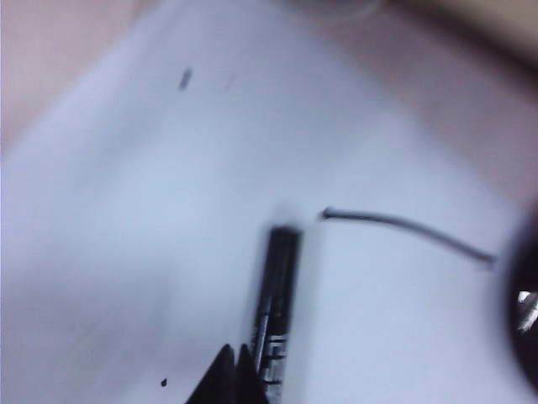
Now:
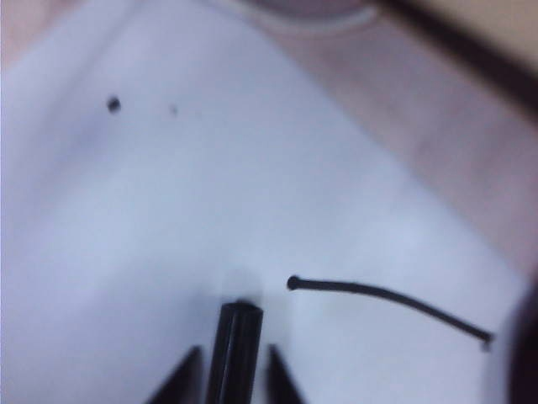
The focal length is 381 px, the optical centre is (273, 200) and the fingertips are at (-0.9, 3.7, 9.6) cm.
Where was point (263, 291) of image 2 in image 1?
[303, 218]
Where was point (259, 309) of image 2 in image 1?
[300, 228]
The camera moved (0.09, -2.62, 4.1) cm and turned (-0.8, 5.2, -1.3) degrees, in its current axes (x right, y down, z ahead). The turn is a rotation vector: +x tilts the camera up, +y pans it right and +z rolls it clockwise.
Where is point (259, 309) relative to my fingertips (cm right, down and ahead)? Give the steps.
Match in image 1: (300, 228)
Lens distortion: small
With the camera's turn undone = (300, 228) rotated by (0.8, -5.2, 1.3) degrees = (265, 223)
Parallax in y = 223 - 309 = -86 px
Pixels from centre = 223 - 200 = 23 px
Depth = (focal length * move down - pixels from centre * move ahead) / parallax = (381 * (-2.62) - 23 * 4.1) / (-86) = (-998.22 - 94.3) / (-86) = -1092.52 / (-86) = 12.7 cm
Right of the camera = (x - centre x) * depth / focal length = (259 - 273) * 12.7 / 381 = -0.5 cm
Down from the camera = (y - centre y) * depth / focal length = (309 - 200) * 12.7 / 381 = 3.6 cm
Offset = (right, down, depth) - fingertips = (-0.5, 3.6, 12.7) - (-0.9, 3.7, 9.6) = (0.4, -0.1, 3.1) cm
Between the fingers? no
